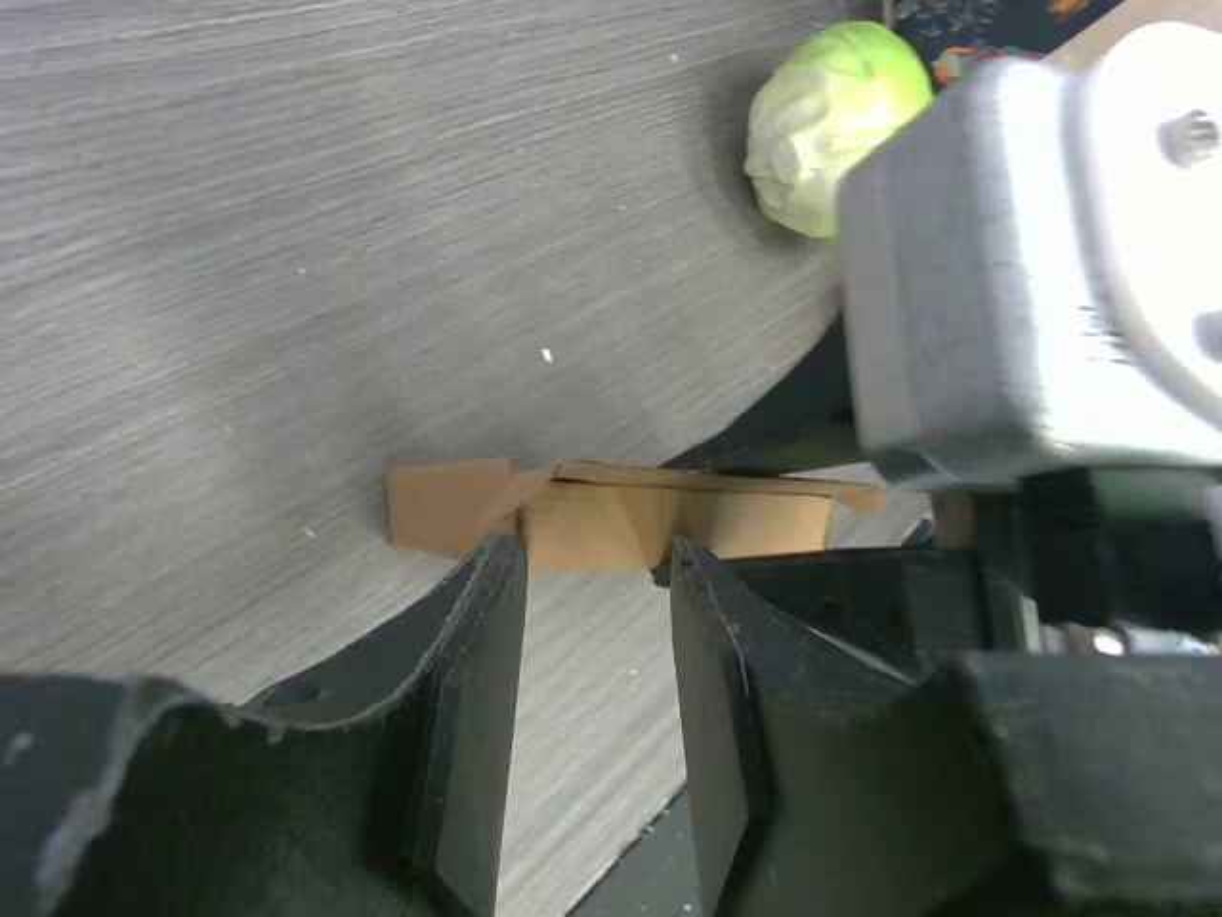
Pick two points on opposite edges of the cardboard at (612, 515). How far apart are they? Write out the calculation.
True span: about 14.8 cm
Edge pixels: (389, 510), (830, 521)
Apparent span = sqrt((830 - 389)^2 + (521 - 510)^2) = 441 px
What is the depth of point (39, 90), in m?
0.206
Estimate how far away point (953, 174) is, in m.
0.071
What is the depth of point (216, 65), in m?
0.234
